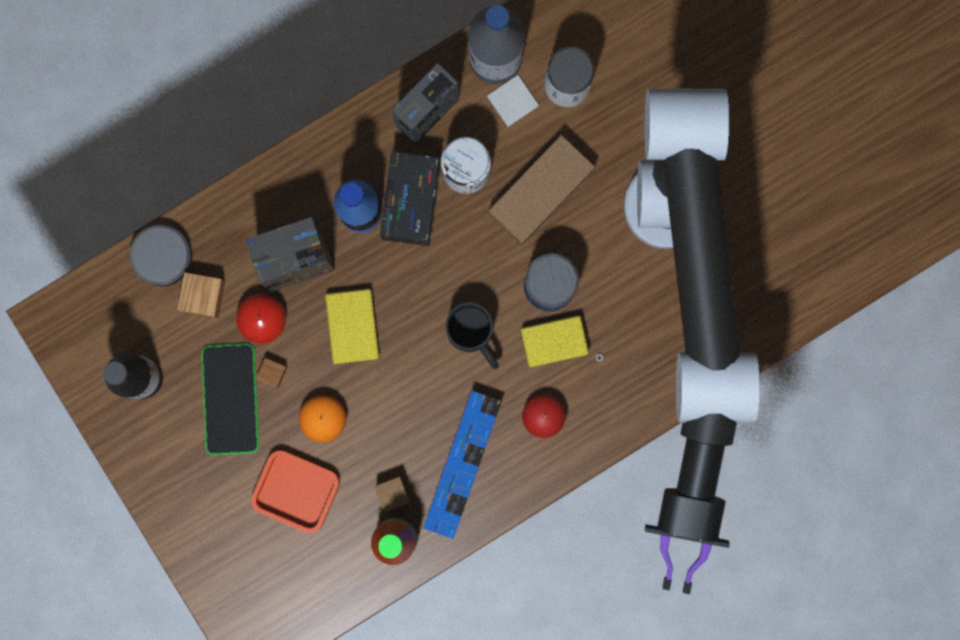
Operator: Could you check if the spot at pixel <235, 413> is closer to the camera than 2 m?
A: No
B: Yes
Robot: A
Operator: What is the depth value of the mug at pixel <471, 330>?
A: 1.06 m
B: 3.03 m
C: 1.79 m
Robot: B
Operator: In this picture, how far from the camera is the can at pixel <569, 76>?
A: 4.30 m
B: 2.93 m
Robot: B
